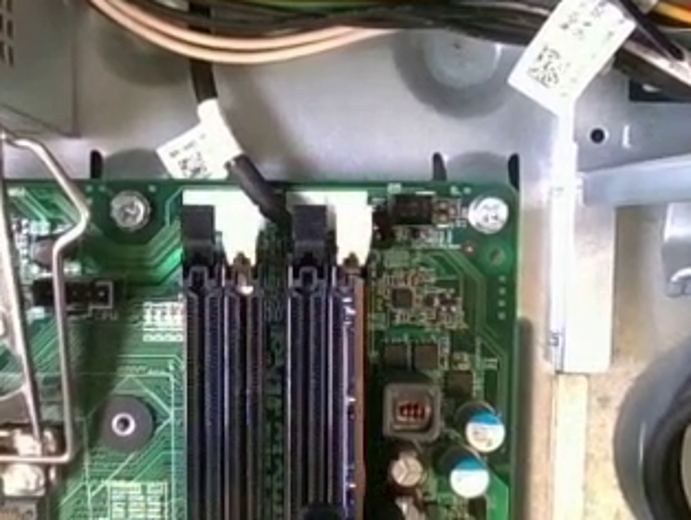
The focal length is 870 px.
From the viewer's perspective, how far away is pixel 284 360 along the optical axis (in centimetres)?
16.2

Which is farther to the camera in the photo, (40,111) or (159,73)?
(159,73)

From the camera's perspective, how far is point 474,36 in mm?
178

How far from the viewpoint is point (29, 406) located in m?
0.163

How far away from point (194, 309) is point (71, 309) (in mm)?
26

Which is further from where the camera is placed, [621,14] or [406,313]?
[406,313]

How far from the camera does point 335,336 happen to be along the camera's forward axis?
0.161 meters

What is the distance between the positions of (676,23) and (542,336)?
7.0 cm

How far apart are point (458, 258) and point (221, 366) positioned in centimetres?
5.3

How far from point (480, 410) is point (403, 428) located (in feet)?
0.052

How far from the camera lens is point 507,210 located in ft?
0.590

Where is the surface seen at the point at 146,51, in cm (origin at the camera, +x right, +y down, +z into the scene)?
(-4.2, -4.4, 18.2)

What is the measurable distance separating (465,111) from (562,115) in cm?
2.0

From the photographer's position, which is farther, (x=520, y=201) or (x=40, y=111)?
(x=520, y=201)

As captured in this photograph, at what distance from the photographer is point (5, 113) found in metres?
0.140

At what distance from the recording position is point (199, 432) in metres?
0.164

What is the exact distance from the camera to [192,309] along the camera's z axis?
0.537ft

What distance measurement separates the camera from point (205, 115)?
0.566 ft

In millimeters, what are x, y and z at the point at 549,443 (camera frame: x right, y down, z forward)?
(45, 41, 194)

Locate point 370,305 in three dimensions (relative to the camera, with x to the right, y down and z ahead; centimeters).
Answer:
(0.5, 0.9, 17.4)

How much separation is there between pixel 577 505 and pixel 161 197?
0.115m
